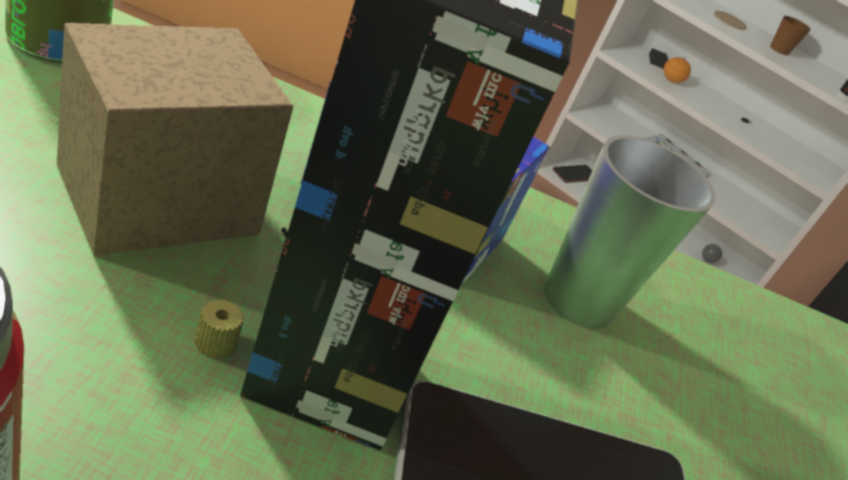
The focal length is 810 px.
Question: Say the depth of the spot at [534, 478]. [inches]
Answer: ~15.6 inches.

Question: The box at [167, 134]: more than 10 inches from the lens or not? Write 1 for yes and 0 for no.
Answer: 1

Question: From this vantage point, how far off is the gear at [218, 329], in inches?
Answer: ~15.2 inches.

